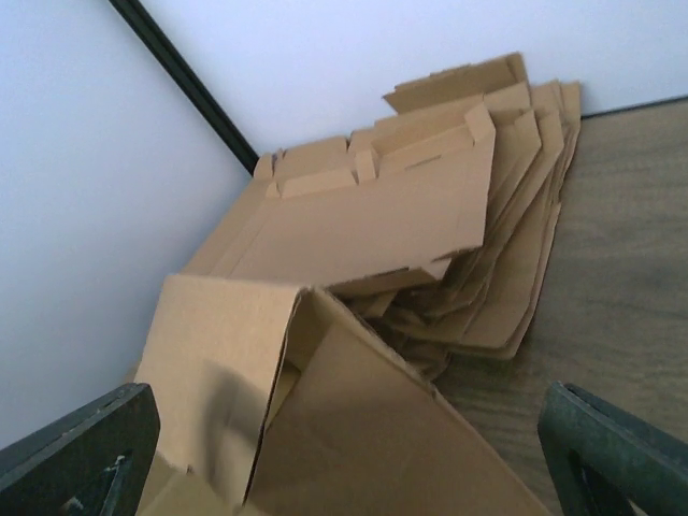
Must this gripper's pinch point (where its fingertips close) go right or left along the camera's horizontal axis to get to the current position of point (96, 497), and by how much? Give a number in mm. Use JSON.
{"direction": "left", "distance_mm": 48}

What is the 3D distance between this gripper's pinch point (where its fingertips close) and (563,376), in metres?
0.277

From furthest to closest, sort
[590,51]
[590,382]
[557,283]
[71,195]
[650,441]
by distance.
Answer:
[71,195], [590,51], [557,283], [590,382], [650,441]

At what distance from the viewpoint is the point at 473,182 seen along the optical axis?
41.6cm

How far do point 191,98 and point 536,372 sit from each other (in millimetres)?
734

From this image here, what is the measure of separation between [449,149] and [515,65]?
0.133 metres

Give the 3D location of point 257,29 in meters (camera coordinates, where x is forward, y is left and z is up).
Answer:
(0.628, 0.127, 0.344)

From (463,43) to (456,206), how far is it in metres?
0.247

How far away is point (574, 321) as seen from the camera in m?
0.336

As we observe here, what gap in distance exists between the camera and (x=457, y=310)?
38.2 centimetres

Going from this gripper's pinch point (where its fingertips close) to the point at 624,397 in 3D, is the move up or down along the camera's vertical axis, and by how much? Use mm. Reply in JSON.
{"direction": "down", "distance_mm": 61}

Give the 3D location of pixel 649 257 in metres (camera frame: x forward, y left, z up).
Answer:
(0.339, -0.251, 0.000)

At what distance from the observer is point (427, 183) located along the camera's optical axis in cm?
47.8

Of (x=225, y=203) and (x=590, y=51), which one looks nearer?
(x=590, y=51)

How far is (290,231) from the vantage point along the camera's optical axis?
551 millimetres

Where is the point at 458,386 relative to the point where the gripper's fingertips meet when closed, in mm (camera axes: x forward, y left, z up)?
(254, -96, -73)

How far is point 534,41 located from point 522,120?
10.6 cm

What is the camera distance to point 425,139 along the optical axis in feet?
1.743

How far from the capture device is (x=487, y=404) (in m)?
0.327

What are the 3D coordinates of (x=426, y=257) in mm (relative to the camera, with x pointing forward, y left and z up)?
(369, -74, 0)

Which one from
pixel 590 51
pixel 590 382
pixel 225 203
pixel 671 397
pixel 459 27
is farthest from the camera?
pixel 225 203

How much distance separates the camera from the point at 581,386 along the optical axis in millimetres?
301

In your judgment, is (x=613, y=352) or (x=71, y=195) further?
(x=71, y=195)

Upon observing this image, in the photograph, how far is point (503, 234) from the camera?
0.394m

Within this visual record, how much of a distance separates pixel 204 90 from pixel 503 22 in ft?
1.760

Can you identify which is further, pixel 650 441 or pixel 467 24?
pixel 467 24

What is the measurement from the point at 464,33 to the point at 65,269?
0.647m
